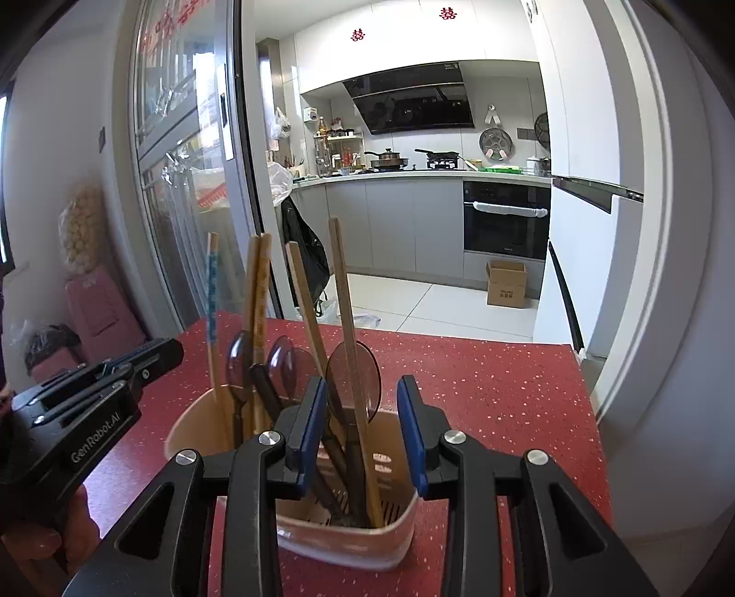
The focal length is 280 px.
[request] Looking at this photo, is pixel (492,126) or pixel (548,187) farther from where the picture was taken?
[reply] pixel (492,126)
[request] If I'm looking through this camera, how far away is the beige utensil holder at pixel (193,425)?
[reply] 16.2 cm
[request] From the viewpoint of this shot, is pixel (256,93) under 90 cm away? Yes or no?
[reply] yes
[request] From the camera's point of view, which is nearer: pixel (357,214) or pixel (589,244)?
[reply] pixel (589,244)
[request] Is pixel (261,166) farther from the camera than pixel (322,217), or is it the other way around?
[reply] pixel (322,217)
